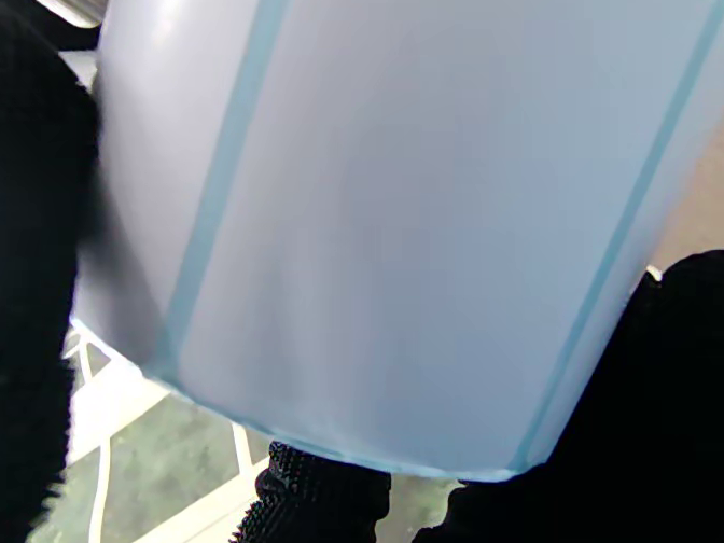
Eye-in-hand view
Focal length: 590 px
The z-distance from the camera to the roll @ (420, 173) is 7 cm.
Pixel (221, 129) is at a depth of 7 cm.
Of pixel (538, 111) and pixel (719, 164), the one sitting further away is pixel (719, 164).
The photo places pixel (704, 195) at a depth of 37 cm.
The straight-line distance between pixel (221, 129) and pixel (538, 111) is 4 cm.
